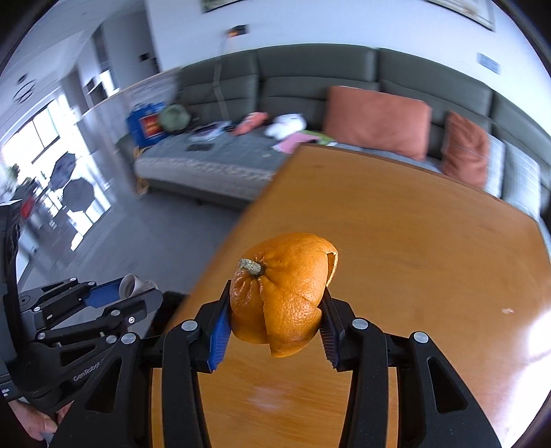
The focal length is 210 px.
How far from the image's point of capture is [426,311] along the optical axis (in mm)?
194

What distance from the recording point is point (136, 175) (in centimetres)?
138.2

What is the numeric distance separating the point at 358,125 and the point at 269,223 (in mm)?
874

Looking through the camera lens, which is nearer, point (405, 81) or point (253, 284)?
point (253, 284)

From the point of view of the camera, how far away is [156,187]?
1381mm

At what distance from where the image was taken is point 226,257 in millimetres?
279

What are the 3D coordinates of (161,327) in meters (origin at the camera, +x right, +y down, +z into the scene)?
(-0.459, 0.387, 0.700)

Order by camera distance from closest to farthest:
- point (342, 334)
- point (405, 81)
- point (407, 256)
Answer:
point (342, 334), point (407, 256), point (405, 81)

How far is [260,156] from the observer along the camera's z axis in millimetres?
927

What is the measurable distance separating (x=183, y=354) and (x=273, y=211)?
28.2 cm

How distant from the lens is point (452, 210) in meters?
0.29

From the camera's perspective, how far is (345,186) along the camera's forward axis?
1.151ft

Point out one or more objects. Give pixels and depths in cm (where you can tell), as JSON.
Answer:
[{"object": "hollow orange peel", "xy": [281, 293], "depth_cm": 8.3}, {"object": "small scrap", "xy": [508, 311]}]

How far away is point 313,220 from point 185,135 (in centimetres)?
136.9

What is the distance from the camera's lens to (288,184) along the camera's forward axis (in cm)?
36.8

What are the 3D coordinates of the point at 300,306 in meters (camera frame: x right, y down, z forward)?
(0.010, 0.030, 0.081)

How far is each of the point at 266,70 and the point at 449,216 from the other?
137.2 cm

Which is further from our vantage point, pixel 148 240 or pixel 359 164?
pixel 148 240
